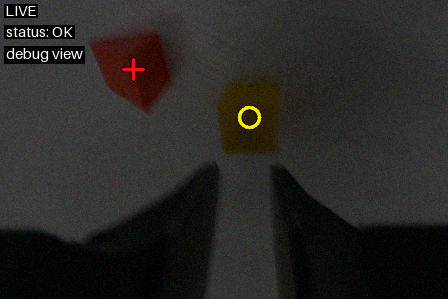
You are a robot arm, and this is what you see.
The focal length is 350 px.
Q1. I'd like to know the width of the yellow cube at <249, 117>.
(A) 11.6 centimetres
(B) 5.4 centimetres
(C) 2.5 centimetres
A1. (C)

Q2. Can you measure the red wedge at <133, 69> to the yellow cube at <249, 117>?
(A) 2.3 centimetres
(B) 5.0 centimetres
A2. (B)

